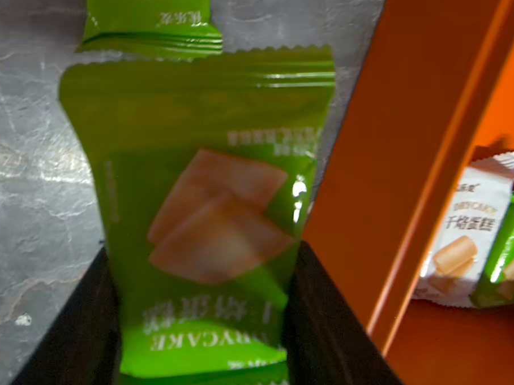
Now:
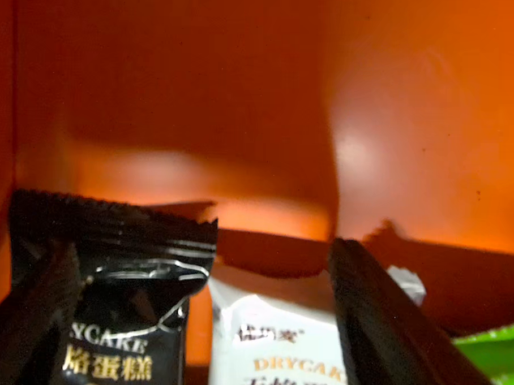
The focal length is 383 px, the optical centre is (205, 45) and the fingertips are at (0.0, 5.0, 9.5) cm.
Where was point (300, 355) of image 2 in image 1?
[473, 200]
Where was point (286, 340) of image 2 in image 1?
[469, 190]
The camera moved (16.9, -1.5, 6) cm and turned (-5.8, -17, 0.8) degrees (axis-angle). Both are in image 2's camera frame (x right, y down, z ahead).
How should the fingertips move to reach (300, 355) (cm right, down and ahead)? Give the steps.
Match in image 1: (473, 200)
Lens distortion: small
Without the rotation = (473, 200) rotated by (5.8, 17, -0.8) degrees = (679, 192)
Disparity in x = 679 - 300 = 379 px
Pixels from centre = 679 - 205 = 474 px
Depth = (focal length * move right - pixels from centre * move ahead) / disparity = (383 * 16.9 - 474 * 6) / 379 = (6472.7 - 2844) / 379 = 3628.7 / 379 = 9.6 cm
Right of the camera ~ 2.4 cm
Down from the camera ~ 7.3 cm
Offset = (right, down, depth) - fingertips = (2.4, 7.3, 9.6) - (0.0, 5.0, 9.5) = (2.4, 2.3, 0.1) cm
If I closed now, would that point be between the fingertips? no
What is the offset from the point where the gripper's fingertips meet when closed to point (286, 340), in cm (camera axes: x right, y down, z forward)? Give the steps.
Match in image 1: (469, 190)
Lens distortion: small
Without the rotation = (469, 190) rotated by (5.8, 17, -0.8) degrees = (673, 179)
Disparity in x = 673 - 286 = 387 px
Pixels from centre = 673 - 205 = 468 px
Depth = (focal length * move right - pixels from centre * move ahead) / disparity = (383 * 16.9 - 468 * 6) / 387 = (6472.7 - 2808) / 387 = 3664.7 / 387 = 9.5 cm
Right of the camera ~ 2.0 cm
Down from the camera ~ 6.9 cm
Offset = (right, down, depth) - fingertips = (2.0, 6.9, 9.5) - (0.0, 5.0, 9.5) = (2.0, 1.9, 0.0) cm
If I closed now, would that point be between the fingertips? maybe
